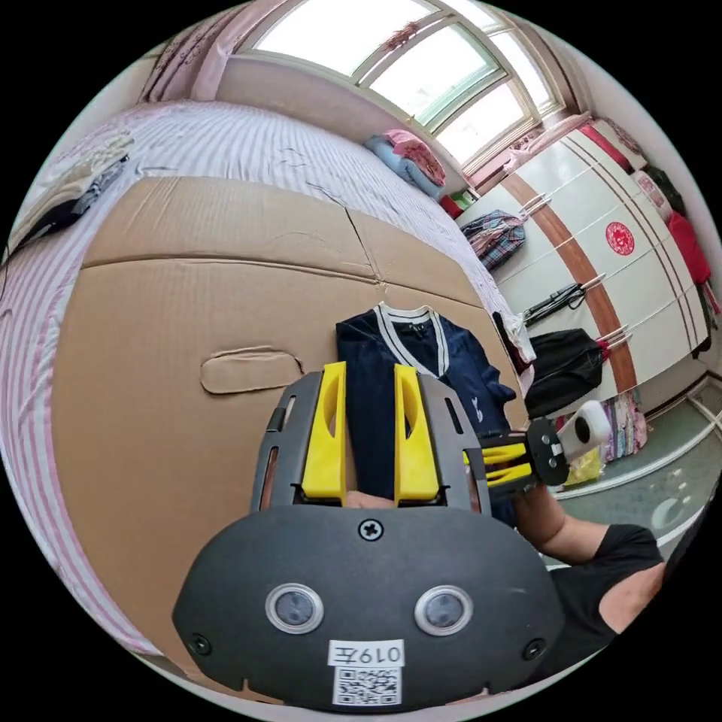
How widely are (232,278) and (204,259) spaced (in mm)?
70

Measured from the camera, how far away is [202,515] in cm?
16.3

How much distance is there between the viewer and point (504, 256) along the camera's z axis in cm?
225.0

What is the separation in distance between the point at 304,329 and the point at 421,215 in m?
1.51

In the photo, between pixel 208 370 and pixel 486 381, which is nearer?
pixel 208 370

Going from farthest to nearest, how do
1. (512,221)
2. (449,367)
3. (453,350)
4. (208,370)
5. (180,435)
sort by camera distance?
1. (512,221)
2. (453,350)
3. (449,367)
4. (208,370)
5. (180,435)

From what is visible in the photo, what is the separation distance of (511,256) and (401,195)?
2060 mm

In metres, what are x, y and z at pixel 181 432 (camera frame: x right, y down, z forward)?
(-0.220, 0.080, 0.188)

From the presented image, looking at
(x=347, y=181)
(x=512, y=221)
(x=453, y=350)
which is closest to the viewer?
(x=453, y=350)

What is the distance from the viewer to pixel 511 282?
240.3 cm

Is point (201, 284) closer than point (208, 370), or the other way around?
point (208, 370)

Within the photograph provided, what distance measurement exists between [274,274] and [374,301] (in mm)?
239

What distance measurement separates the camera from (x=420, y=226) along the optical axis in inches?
44.57

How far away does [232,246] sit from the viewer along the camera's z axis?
1.043 ft

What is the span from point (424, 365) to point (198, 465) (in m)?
0.47

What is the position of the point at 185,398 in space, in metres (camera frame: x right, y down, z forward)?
(-0.224, 0.041, 0.205)

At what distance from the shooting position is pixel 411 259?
0.73 metres

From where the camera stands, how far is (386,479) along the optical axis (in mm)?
316

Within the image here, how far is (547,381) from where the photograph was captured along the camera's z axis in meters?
2.01

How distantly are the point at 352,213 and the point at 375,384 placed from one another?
2.050ft

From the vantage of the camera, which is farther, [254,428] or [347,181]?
[347,181]

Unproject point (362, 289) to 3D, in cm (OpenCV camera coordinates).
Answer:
(-0.6, -18.2, 49.0)

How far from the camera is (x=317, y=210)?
0.52 metres
